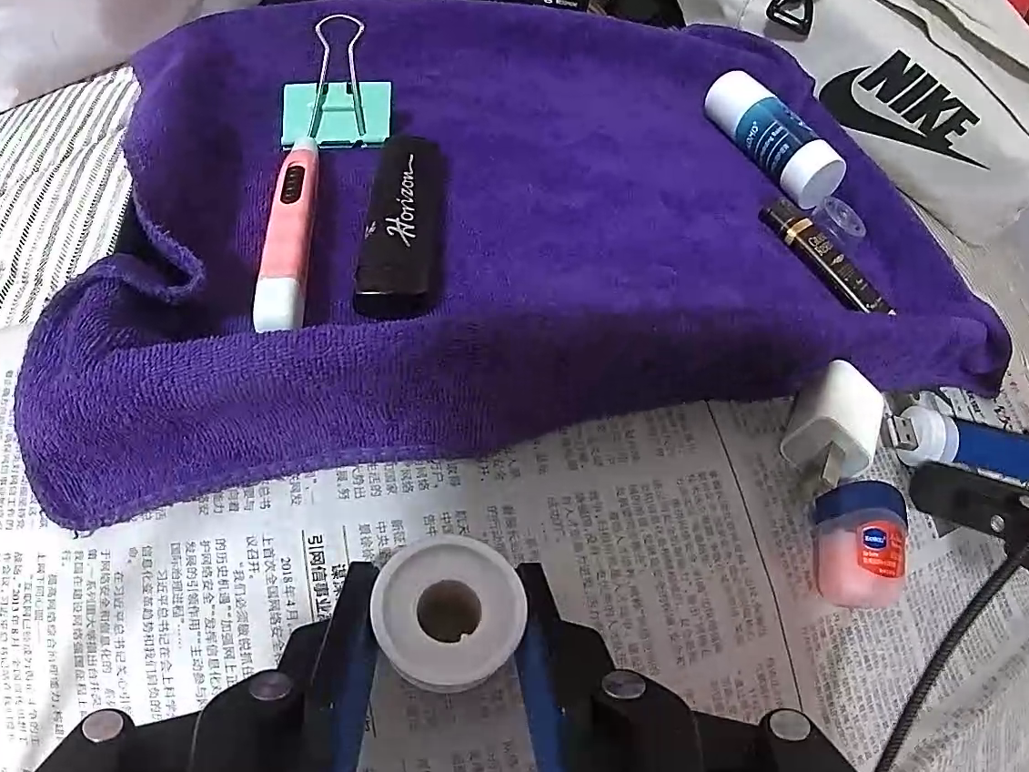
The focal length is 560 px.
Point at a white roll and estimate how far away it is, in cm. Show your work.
Pixel: (447, 569)
Edges: (397, 551), (497, 670)
Apparent size = √((497 − 397)² + (670 − 551)²) = 155 px
Real size ≈ 2.9 cm
Distance from the camera = focal length × real size ÷ apparent size = 560 × 2.9 ÷ 155 = 10.5 cm
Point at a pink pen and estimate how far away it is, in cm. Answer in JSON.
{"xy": [283, 231], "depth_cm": 14.8}
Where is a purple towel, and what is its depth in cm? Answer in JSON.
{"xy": [590, 279], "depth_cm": 17.2}
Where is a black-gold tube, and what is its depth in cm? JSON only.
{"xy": [824, 255], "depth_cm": 18.6}
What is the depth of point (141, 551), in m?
0.12
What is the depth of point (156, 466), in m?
0.12
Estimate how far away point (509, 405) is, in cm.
13.0
